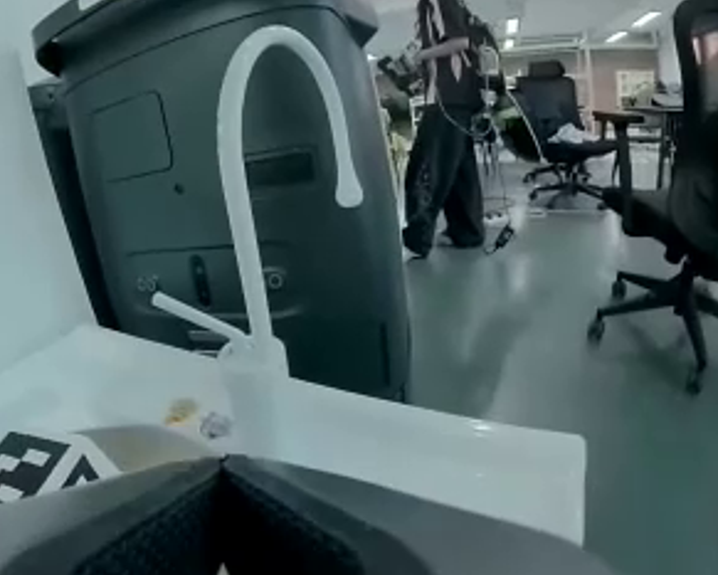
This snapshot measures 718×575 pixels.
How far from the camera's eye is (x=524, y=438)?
30.5 cm

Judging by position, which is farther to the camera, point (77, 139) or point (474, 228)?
point (474, 228)

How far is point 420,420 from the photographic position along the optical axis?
0.33 meters

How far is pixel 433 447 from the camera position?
32.0cm

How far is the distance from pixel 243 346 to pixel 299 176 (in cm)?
28.7

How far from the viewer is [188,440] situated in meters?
0.34

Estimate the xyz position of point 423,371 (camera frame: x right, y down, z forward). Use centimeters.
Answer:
(24.5, 31.0, 144.0)

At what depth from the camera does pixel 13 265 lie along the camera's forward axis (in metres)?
0.41

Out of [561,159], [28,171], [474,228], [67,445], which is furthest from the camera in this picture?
[561,159]

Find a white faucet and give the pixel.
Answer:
[230, 129]

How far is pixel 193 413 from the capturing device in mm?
371

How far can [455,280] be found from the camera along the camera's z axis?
6.719ft

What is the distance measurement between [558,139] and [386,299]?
2930mm

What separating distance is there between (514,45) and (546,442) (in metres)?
5.89

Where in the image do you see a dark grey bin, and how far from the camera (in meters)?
(151, 112), 0.446 meters

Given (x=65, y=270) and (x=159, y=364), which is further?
(x=65, y=270)

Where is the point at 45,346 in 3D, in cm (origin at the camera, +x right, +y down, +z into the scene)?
(-52.0, 11.0, 47.9)

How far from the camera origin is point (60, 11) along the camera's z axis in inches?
12.71

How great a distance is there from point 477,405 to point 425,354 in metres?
0.32
